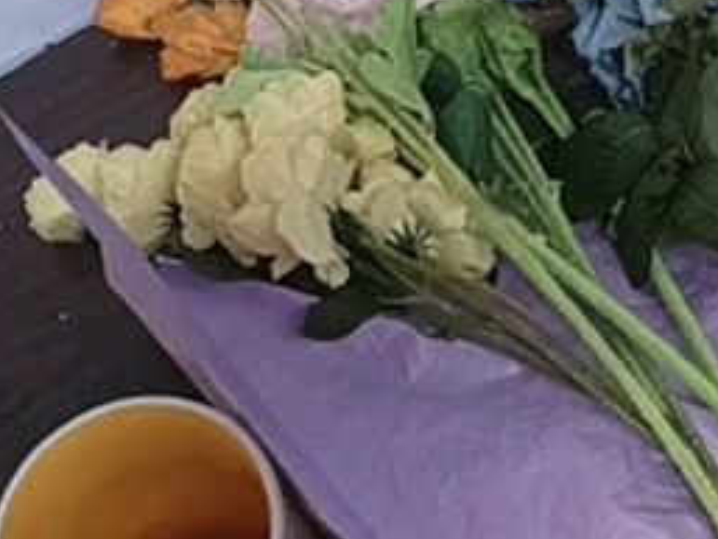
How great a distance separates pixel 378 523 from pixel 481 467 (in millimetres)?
45

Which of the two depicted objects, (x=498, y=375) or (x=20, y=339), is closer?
(x=498, y=375)

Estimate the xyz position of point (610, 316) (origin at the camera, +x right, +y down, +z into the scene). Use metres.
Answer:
(0.097, 0.018, 0.352)

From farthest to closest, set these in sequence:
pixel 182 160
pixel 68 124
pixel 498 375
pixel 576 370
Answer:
pixel 68 124
pixel 182 160
pixel 498 375
pixel 576 370

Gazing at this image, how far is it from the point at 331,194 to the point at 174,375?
0.367ft

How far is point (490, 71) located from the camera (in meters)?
0.457

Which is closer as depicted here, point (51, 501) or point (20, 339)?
point (51, 501)

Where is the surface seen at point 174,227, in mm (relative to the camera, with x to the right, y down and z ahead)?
(-88, -20, 442)

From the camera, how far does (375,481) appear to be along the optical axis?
1.183 ft

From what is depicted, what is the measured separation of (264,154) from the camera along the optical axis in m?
0.371

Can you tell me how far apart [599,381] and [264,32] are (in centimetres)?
25.1

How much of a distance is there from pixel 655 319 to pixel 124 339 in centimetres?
24.0

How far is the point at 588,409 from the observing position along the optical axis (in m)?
0.356

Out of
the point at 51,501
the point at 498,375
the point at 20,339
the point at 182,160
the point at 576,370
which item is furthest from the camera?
the point at 20,339

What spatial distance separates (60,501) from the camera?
0.272m

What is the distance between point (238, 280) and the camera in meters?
0.414

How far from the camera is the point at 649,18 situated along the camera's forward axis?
38.0cm

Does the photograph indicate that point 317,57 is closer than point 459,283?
No

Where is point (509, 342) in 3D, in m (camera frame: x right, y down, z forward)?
(0.060, 0.029, 0.368)

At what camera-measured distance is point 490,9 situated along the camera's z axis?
0.445 m

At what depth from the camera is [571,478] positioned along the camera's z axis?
34.0cm

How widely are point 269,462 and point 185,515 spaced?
0.081 m

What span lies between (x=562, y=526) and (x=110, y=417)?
169 mm
